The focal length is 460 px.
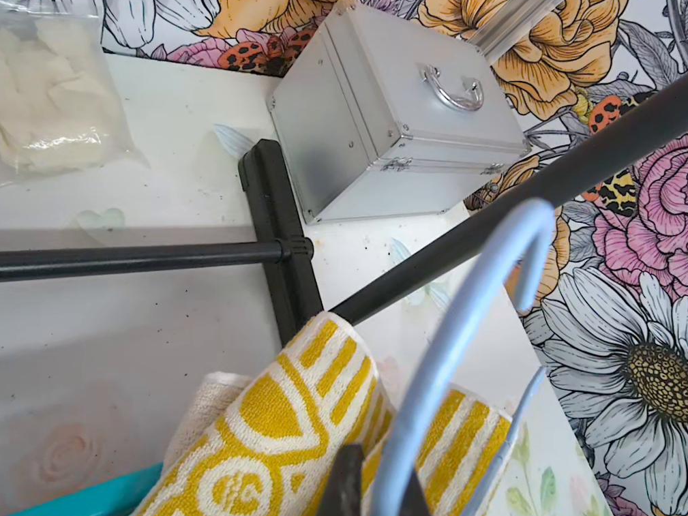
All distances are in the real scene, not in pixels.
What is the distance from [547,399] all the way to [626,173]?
309mm

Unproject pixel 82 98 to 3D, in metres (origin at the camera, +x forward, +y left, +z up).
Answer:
(0.379, 0.210, 0.123)

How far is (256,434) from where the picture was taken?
242 millimetres

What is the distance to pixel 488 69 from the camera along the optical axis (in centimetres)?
57.3

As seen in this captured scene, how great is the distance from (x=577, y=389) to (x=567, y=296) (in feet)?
0.43

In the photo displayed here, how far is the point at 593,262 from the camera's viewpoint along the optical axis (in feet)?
2.09

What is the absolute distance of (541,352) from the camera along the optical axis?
2.352ft

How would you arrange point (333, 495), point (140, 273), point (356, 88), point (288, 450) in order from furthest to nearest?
1. point (356, 88)
2. point (140, 273)
3. point (288, 450)
4. point (333, 495)

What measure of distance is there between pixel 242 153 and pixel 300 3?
0.17 m

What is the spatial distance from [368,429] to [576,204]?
514mm

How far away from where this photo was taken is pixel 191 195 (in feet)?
1.45

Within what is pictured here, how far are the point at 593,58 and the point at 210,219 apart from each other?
21.41 inches

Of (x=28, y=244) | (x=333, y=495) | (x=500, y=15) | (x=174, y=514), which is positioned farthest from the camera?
(x=500, y=15)

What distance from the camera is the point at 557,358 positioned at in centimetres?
69.7

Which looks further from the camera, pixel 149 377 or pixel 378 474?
pixel 149 377

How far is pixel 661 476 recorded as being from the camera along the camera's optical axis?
0.61 metres

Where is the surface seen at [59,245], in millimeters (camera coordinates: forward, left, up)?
(361, 210, 11)

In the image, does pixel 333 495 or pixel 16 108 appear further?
pixel 16 108

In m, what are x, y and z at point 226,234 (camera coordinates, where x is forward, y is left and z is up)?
(0.446, 0.110, 0.023)

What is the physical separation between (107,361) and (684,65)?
0.68 metres

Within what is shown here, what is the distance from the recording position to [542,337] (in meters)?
0.71

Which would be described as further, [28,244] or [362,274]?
[362,274]

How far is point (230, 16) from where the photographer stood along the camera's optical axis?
47.9cm
